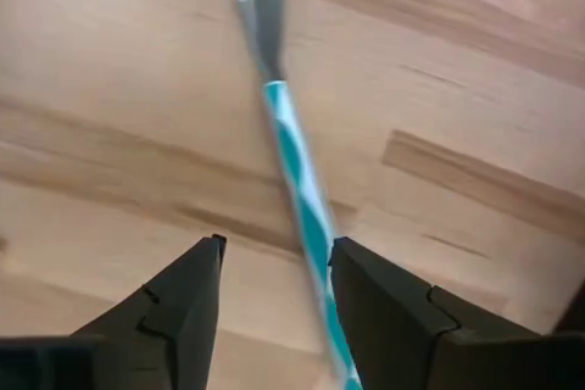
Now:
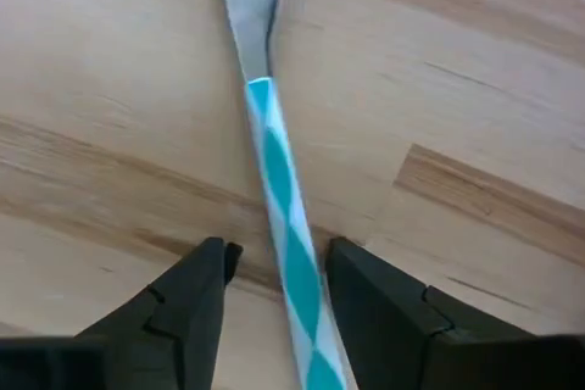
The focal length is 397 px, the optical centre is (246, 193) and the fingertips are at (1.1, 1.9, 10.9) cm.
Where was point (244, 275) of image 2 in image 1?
[268, 241]
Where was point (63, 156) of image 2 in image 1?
[117, 146]
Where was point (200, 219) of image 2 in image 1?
[230, 195]
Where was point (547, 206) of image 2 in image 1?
[498, 175]
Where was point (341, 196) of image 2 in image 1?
[340, 173]
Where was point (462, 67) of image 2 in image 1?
[431, 69]
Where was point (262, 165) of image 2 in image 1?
[280, 151]
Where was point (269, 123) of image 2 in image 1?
[282, 117]
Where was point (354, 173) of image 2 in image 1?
[349, 154]
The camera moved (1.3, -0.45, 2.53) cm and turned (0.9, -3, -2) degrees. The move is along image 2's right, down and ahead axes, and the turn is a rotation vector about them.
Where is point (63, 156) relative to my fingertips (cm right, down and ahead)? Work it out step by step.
In image 1: (117, 146)
Lens distortion: small
Without the rotation = (117, 146) rotated by (-0.9, 3, 2) degrees = (141, 149)
Disparity in x = 141 - 63 = 78 px
Pixels from centre = 141 - 246 = -105 px
Depth = (focal length * move right - pixels from centre * move ahead) / disparity = (397 * 1.3 - (-105) * 2.53) / 78 = (516.1 - (-265.65)) / 78 = 781.75 / 78 = 10.0 cm
Right of the camera = (x - centre x) * depth / focal length = (63 - 246) * 10.0 / 397 = -4.6 cm
Down from the camera = (y - centre y) * depth / focal length = (156 - 193) * 10.0 / 397 = -0.9 cm
Offset = (right, down, depth) - fingertips = (-4.6, -0.9, 10.0) - (1.1, 1.9, 10.9) = (-5.7, -2.8, -0.9) cm
Between the fingers? no
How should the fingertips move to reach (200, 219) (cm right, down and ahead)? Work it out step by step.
In image 1: (230, 195)
Lens distortion: small
Without the rotation = (230, 195) rotated by (-0.9, 3, 2) degrees = (251, 201)
Disparity in x = 251 - 200 = 51 px
Pixels from centre = 251 - 246 = 5 px
Depth = (focal length * move right - pixels from centre * move ahead) / disparity = (397 * 1.3 - 5 * 2.53) / 51 = (516.1 - 12.65) / 51 = 503.45 / 51 = 9.9 cm
Right of the camera = (x - centre x) * depth / focal length = (200 - 246) * 9.9 / 397 = -1.1 cm
Down from the camera = (y - centre y) * depth / focal length = (219 - 193) * 9.9 / 397 = 0.6 cm
Offset = (right, down, depth) - fingertips = (-1.1, 0.6, 9.9) - (1.1, 1.9, 10.9) = (-2.2, -1.3, -1.0) cm
Between the fingers? maybe
